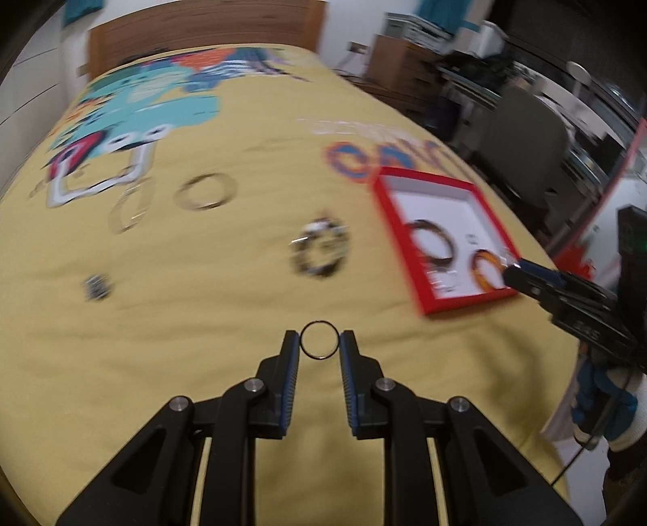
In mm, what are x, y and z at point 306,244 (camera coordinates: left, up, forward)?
(14, 30, 256)

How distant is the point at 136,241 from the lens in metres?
0.219

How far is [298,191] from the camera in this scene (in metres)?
0.303

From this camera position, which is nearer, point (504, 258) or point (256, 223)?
point (256, 223)

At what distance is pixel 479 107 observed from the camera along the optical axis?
4.197 ft

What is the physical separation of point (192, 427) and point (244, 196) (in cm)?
26.8

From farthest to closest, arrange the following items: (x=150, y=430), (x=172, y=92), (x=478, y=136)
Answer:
(x=478, y=136) → (x=172, y=92) → (x=150, y=430)

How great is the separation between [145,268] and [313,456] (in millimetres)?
229

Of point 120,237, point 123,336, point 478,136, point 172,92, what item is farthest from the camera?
point 478,136

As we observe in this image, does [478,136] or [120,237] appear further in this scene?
[478,136]

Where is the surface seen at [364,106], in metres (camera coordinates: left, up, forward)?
(-0.137, 0.511, 0.632)

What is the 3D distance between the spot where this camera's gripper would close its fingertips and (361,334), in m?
0.092

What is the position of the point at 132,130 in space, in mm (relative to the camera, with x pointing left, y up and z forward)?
(399, 304, 351)

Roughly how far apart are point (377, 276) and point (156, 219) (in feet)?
0.849

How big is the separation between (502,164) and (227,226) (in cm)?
114.8

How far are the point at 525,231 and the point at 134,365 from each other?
0.704 metres

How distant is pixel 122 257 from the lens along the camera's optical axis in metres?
0.205

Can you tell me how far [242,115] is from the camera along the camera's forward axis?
0.430m

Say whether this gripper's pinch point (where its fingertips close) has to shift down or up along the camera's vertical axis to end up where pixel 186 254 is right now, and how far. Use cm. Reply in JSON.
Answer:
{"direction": "up", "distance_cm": 5.4}

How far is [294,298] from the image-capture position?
0.722ft

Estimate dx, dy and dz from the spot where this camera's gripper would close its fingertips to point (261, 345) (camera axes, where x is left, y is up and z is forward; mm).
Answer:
(47, -24, 61)

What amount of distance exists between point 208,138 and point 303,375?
39.2 centimetres

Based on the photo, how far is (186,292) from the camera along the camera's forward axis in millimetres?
203

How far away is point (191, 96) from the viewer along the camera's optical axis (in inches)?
19.70

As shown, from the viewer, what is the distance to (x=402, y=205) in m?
0.332

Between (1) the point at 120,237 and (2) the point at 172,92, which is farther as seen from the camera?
(2) the point at 172,92

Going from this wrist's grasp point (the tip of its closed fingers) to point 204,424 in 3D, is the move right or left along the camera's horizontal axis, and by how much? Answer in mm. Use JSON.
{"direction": "left", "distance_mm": 38}
